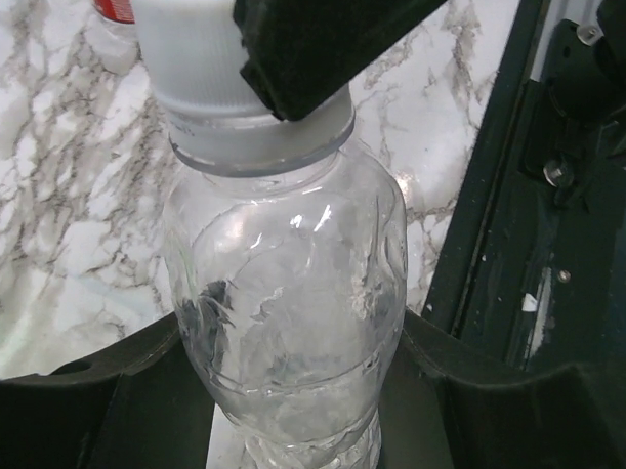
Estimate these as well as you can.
The depth of the surface at x=47, y=287 is 11 inches.
The photo places the surface at x=425, y=421 at a depth of 3 inches.
Looking through the camera, the surface at x=407, y=126 is about 15 inches away.
The straight-line distance between the surface at x=428, y=347 and the surface at x=112, y=201 is 11 inches.
The surface at x=425, y=421 and the surface at x=407, y=126 are 13 inches apart.
Of the surface at x=112, y=201 and the surface at x=346, y=284, the camera is farther from the surface at x=112, y=201.
From the viewpoint of this photo, the surface at x=323, y=350 is 3 inches away.
The surface at x=346, y=284 and the surface at x=47, y=287 are 11 inches apart.
